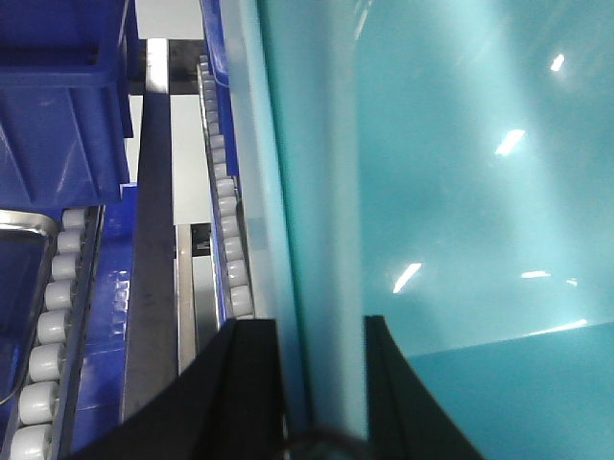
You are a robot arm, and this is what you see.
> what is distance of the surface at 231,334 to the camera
4.0 inches
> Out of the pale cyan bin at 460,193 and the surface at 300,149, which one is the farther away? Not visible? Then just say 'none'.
the pale cyan bin at 460,193
